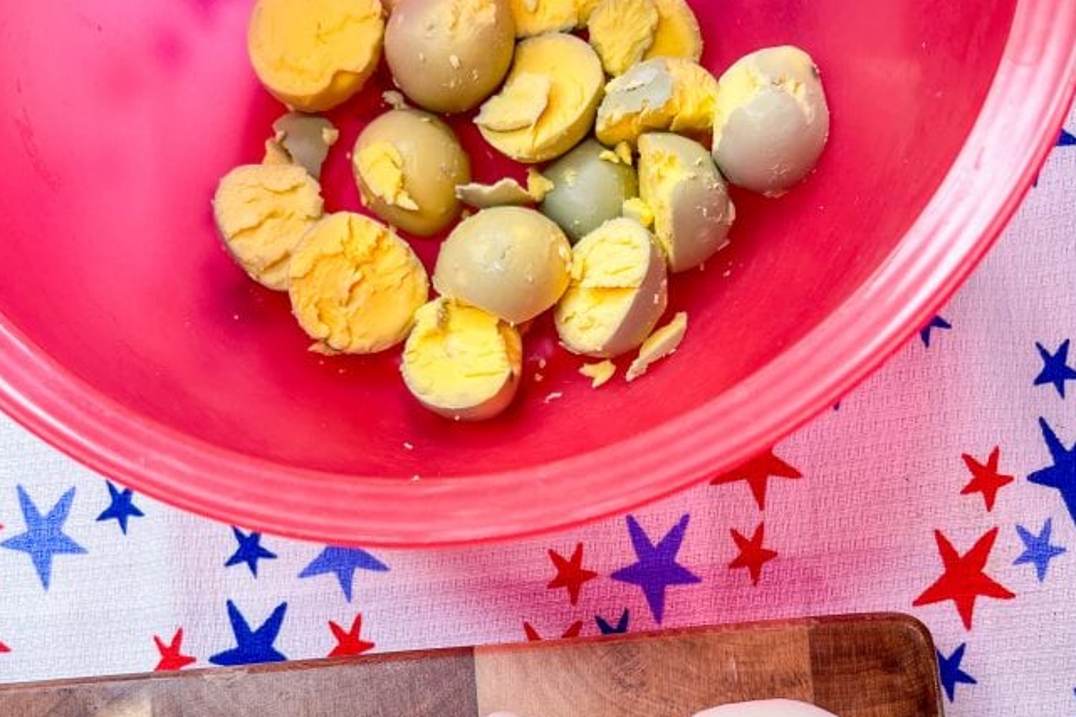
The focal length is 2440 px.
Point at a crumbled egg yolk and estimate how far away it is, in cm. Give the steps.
Location: (266, 215)
Endpoints: (257, 281), (276, 146)
Span in pixels = √((276 - 257)² + (281 - 146)²) = 136 px
Actual span ≈ 2.9 cm
Depth = focal length · actual span / span in pixels = 2440 · 2.9 / 136 = 52.0 cm
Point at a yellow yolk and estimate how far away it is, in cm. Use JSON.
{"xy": [316, 36], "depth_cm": 52.3}
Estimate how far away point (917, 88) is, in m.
0.49
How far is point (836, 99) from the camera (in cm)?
50.7
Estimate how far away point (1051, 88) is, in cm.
45.3
